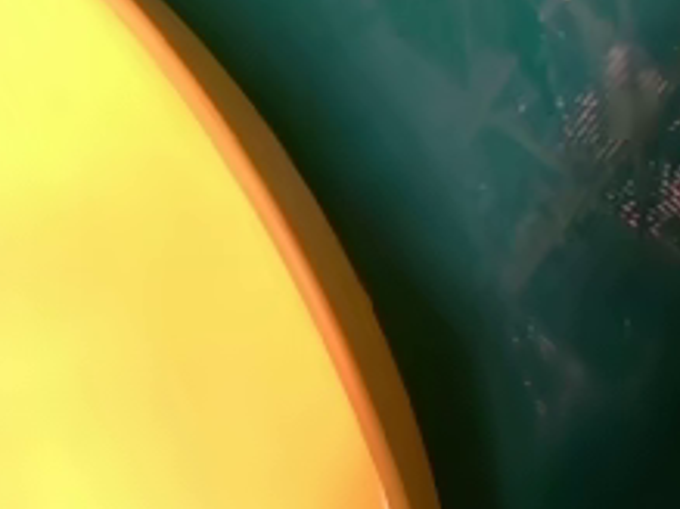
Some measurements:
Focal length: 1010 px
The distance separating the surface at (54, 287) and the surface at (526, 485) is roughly 57 mm.
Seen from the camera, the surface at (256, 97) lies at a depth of 103 mm.
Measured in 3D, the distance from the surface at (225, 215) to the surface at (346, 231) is 13 mm.
